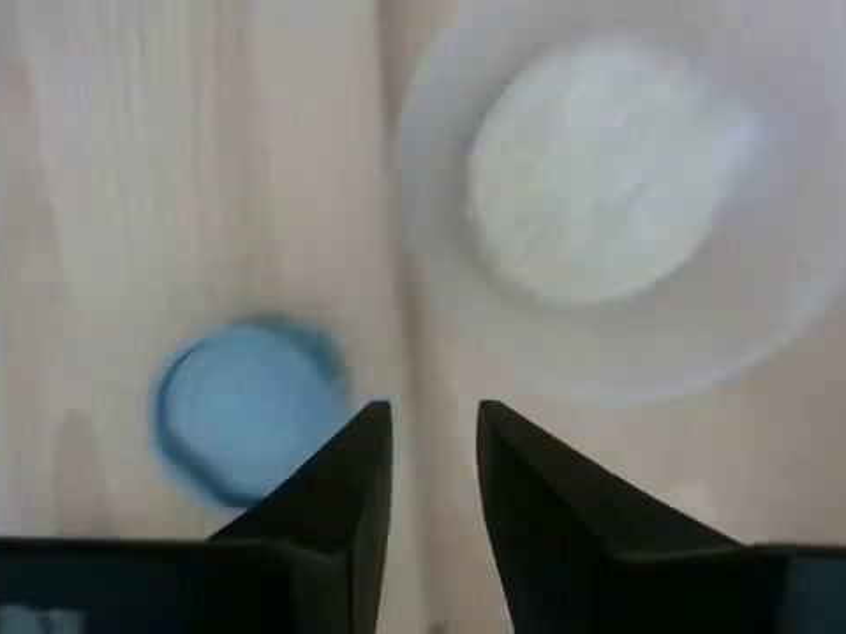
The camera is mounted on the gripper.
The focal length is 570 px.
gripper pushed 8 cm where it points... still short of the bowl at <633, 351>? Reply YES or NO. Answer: YES
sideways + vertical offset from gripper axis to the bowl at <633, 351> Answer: Move 9.6 cm right and 3.7 cm down.
